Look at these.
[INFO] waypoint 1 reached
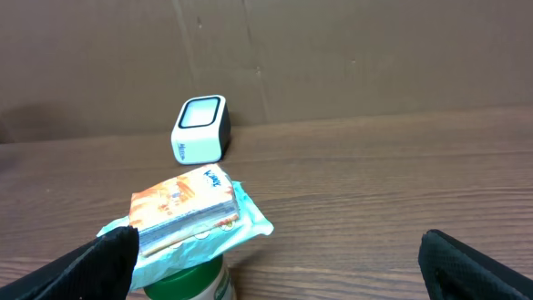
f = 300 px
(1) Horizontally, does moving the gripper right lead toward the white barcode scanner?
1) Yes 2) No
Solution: 2
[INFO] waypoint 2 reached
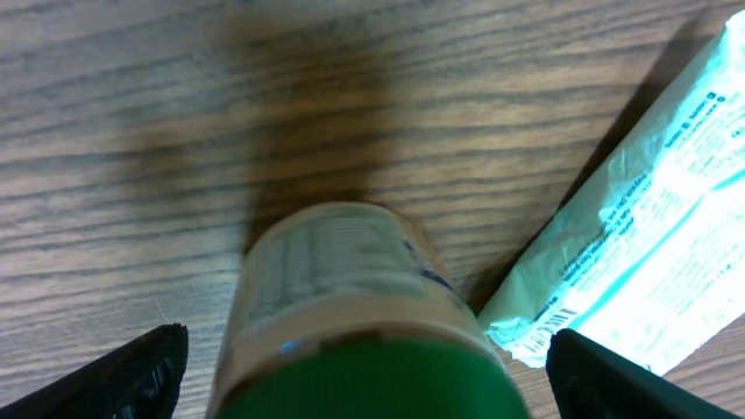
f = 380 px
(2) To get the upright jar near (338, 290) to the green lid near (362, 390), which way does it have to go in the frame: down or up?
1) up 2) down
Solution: 2
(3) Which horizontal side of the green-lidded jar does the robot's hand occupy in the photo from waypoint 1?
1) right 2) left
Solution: 1
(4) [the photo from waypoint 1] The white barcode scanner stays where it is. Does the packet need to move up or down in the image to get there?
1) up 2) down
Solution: 1
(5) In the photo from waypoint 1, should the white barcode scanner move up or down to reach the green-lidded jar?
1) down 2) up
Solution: 1
